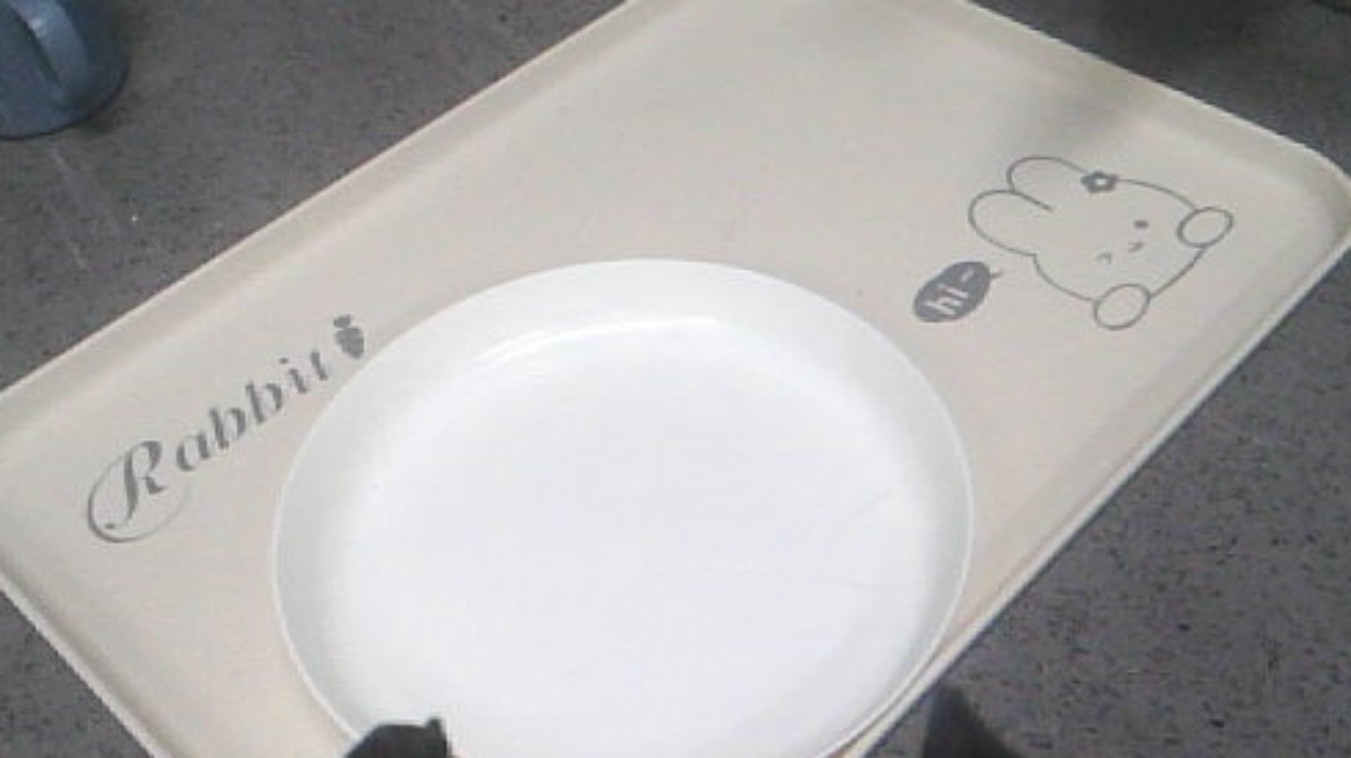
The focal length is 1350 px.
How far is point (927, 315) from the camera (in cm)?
41.9
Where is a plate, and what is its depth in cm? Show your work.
Location: (627, 525)
Edges: (277, 541), (969, 541)
Size in the image = 969 - 277 = 692 px
True size ≈ 18.1 cm
Depth = focal length · true size / size in the image = 1350 · 18.1 / 692 = 35.3 cm
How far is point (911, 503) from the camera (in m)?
0.365
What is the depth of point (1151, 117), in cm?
46.7
